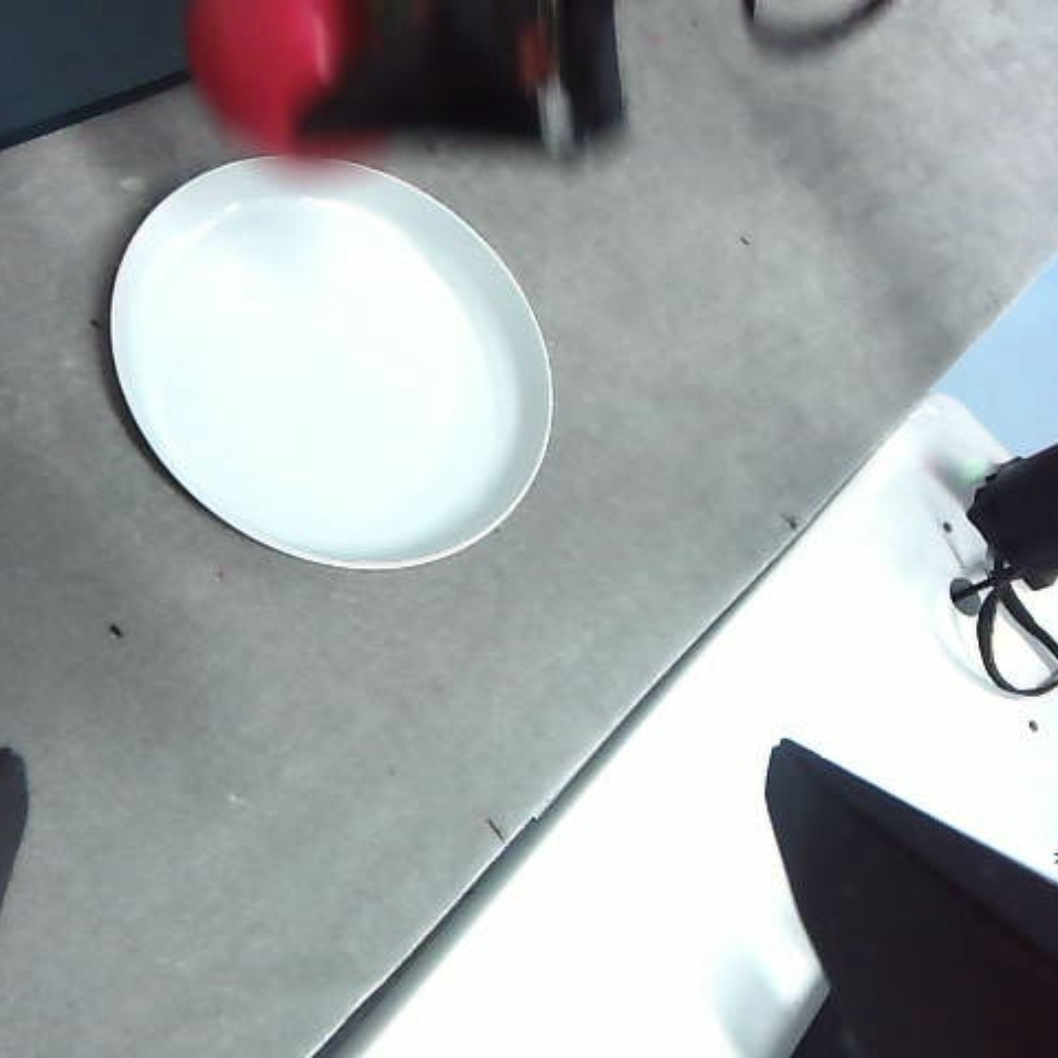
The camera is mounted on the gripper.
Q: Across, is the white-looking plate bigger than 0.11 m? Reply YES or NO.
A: YES
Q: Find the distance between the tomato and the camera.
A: 0.285 m
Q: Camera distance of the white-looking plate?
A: 0.422 m
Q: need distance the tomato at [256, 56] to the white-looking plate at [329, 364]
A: 0.152 m
